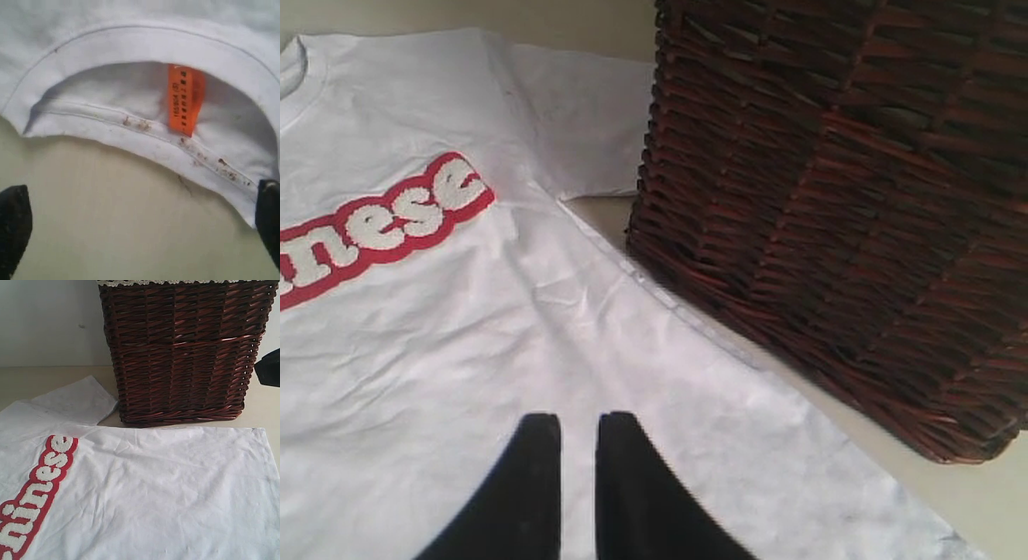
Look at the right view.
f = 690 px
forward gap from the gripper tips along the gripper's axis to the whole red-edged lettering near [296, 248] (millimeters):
381
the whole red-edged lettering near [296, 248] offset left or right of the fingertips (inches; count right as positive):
-7.8
